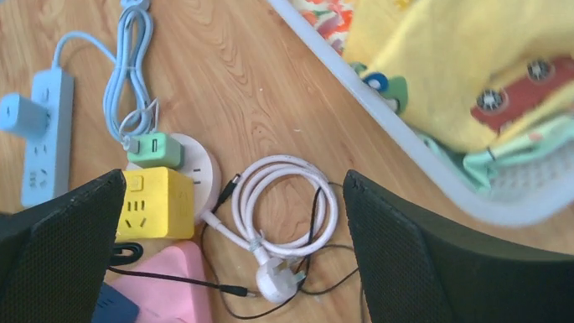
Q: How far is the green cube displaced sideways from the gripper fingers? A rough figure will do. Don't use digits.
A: Left three inches.
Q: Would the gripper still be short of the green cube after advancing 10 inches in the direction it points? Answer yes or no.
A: No.
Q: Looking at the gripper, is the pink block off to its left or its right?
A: Left.
